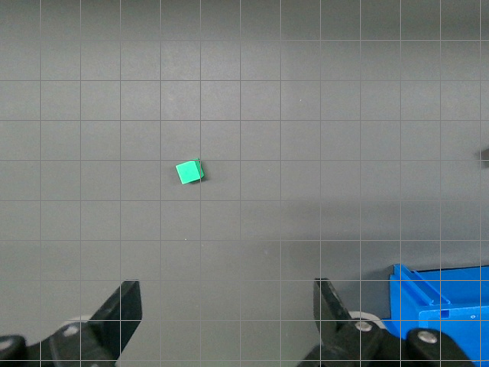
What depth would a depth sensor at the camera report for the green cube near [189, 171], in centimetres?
52.4 centimeters

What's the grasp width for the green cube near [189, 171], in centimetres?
4.1 centimeters

